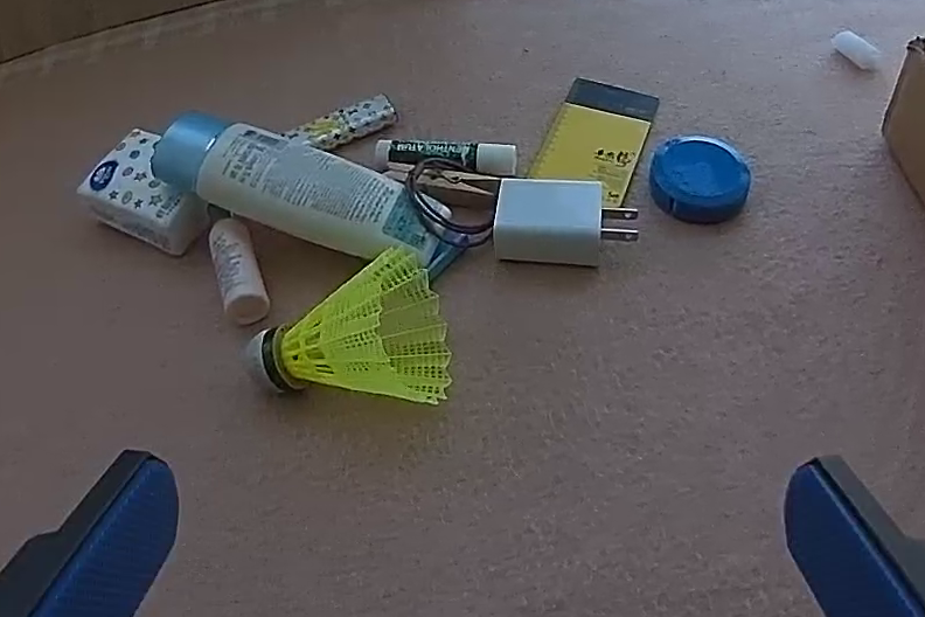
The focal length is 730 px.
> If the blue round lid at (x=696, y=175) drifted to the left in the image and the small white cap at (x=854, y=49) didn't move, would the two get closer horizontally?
no
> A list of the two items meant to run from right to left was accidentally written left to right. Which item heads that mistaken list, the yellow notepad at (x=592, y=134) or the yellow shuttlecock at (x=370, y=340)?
the yellow shuttlecock
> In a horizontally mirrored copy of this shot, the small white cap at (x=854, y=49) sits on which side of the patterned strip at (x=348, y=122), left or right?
left
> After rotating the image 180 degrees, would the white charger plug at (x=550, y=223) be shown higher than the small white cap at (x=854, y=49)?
yes
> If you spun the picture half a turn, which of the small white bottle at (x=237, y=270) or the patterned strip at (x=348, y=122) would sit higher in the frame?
the small white bottle
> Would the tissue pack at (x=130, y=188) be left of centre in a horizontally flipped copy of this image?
no
